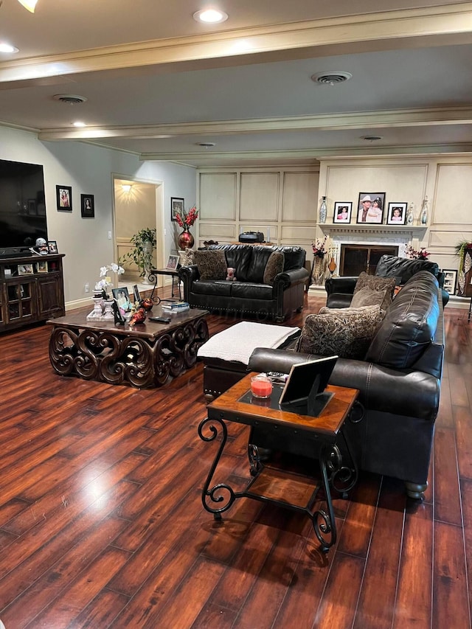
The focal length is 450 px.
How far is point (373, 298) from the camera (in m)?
4.012
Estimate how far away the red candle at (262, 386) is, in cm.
208.4
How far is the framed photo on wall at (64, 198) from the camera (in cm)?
678.1
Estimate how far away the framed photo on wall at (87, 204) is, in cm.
725.4
